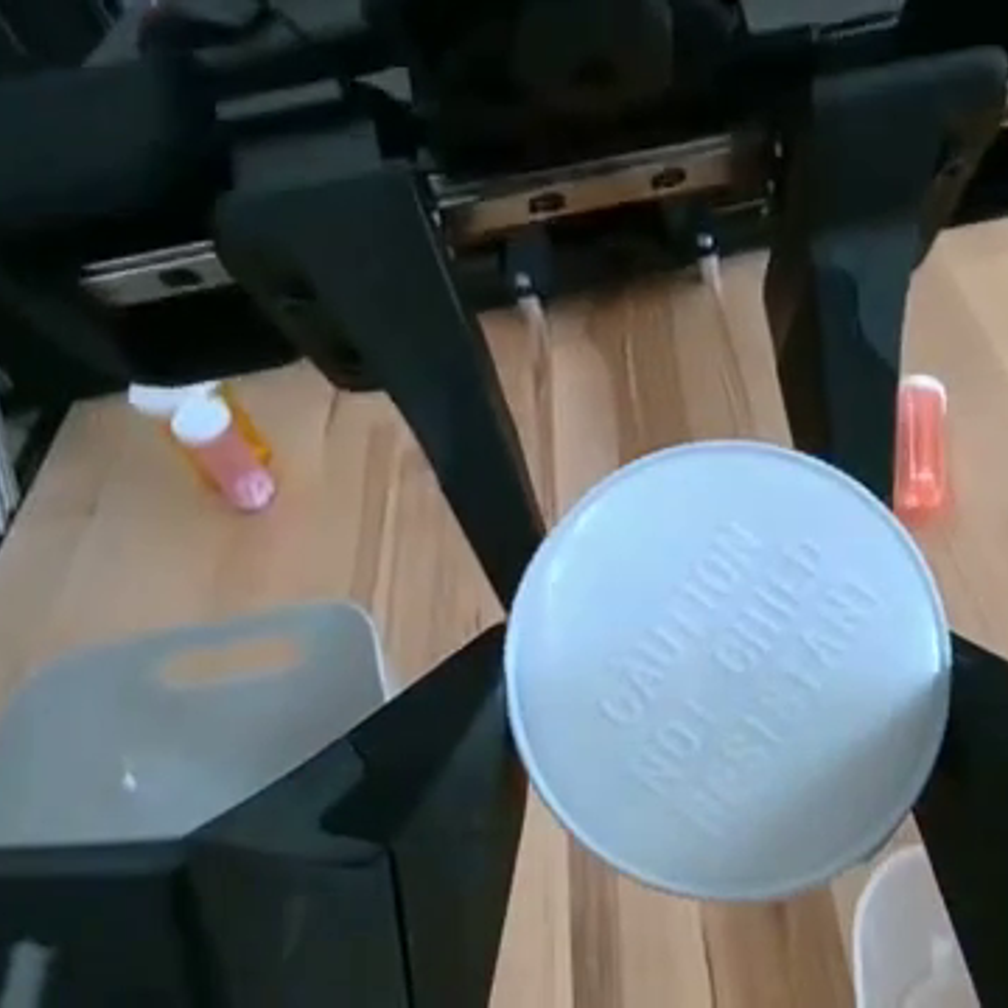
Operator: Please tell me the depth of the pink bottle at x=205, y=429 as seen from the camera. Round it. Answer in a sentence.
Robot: From where the picture was taken, the pink bottle at x=205, y=429 is about 0.43 metres away.
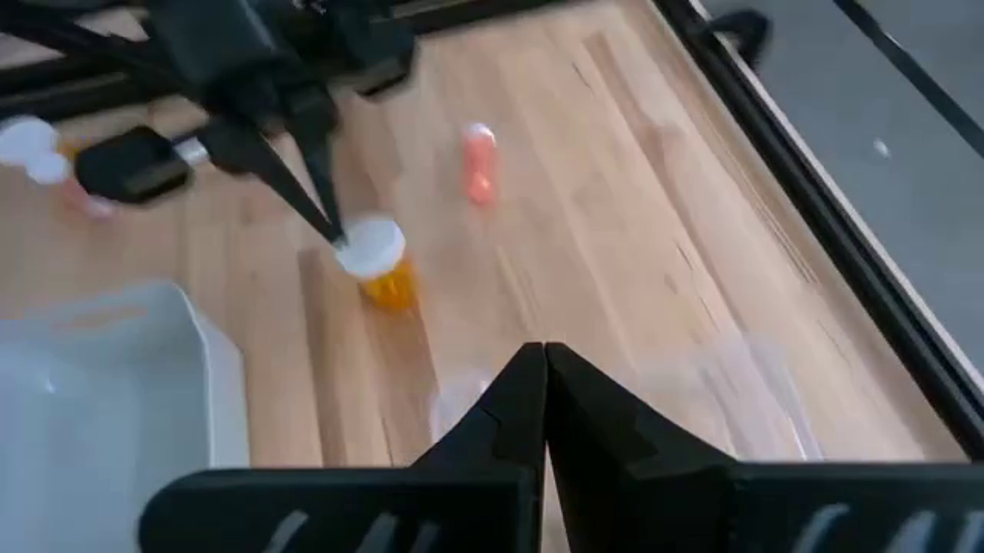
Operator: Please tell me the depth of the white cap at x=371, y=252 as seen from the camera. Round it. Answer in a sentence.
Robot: From where the picture was taken, the white cap at x=371, y=252 is about 0.32 metres away.
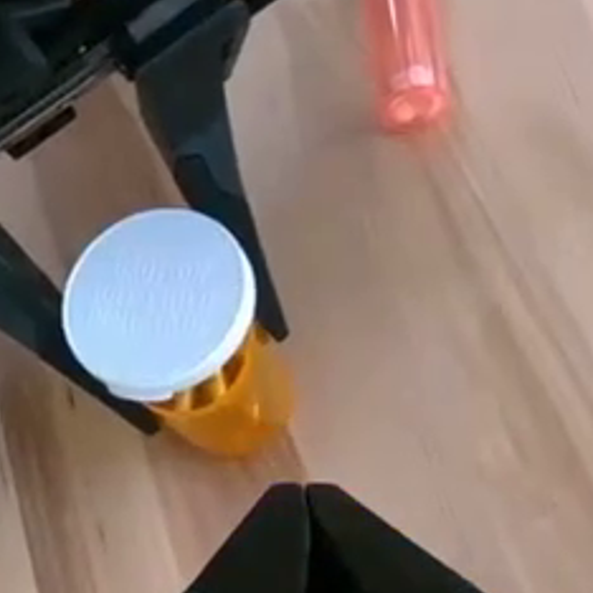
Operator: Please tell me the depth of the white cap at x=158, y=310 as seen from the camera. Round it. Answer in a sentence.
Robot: From where the picture was taken, the white cap at x=158, y=310 is about 0.18 metres away.
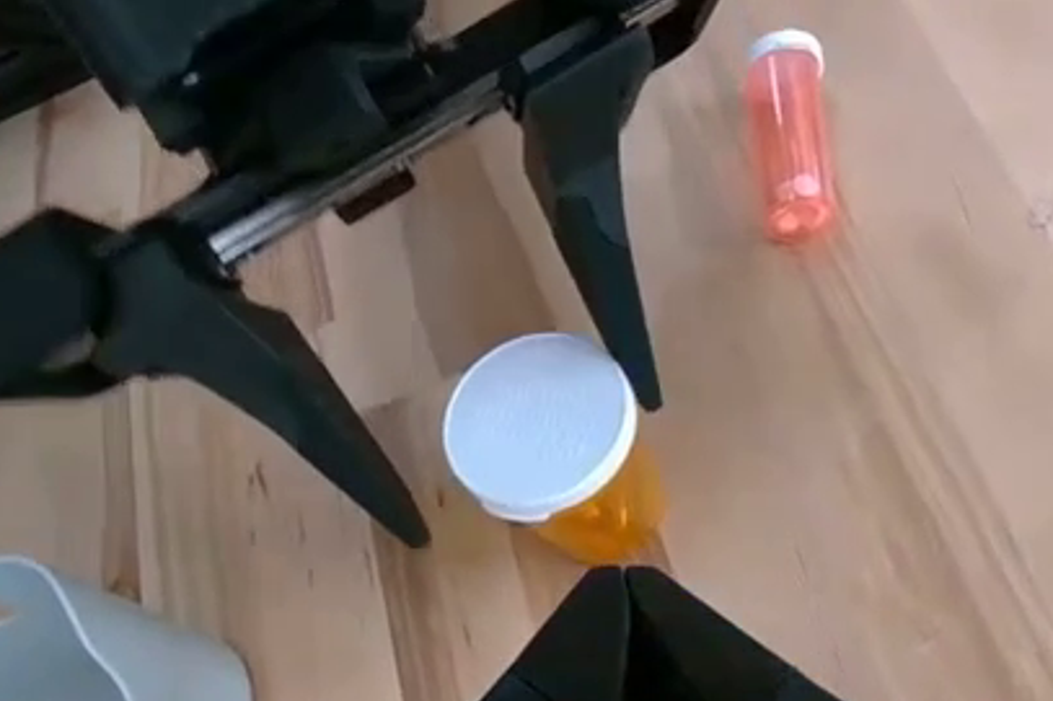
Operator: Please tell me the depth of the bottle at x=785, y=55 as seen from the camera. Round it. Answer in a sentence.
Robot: From where the picture was taken, the bottle at x=785, y=55 is about 0.26 metres away.
